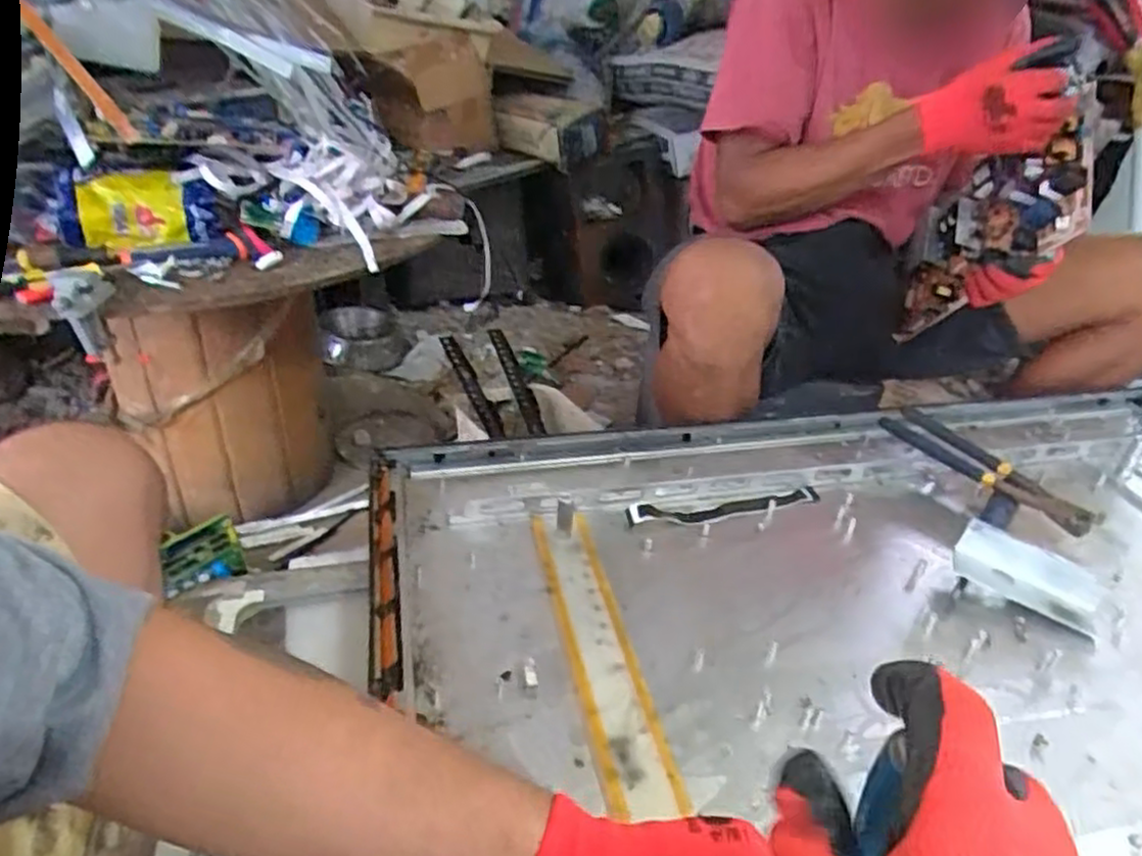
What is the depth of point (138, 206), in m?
0.78
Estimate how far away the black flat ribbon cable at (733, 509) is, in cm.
74.5
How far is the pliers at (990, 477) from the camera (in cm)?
80.4
